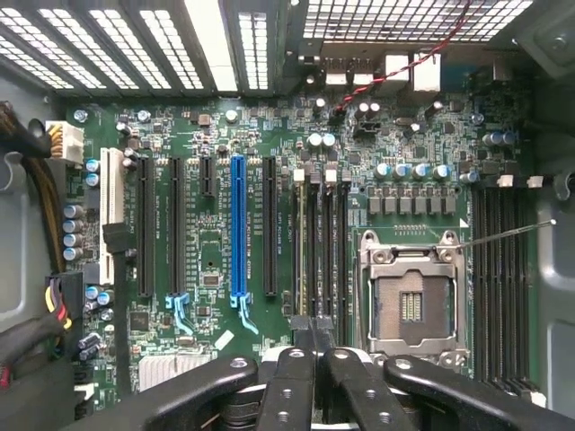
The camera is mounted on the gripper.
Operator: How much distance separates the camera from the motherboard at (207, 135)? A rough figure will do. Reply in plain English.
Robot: The scene depth at the motherboard at (207, 135) is 9 in.
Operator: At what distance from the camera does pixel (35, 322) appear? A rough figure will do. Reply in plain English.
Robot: Pixel (35, 322) lies at roughly 7 in from the camera.
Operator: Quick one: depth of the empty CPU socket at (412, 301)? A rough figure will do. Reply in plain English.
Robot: In this image, the depth of the empty CPU socket at (412, 301) is roughly 9 in.
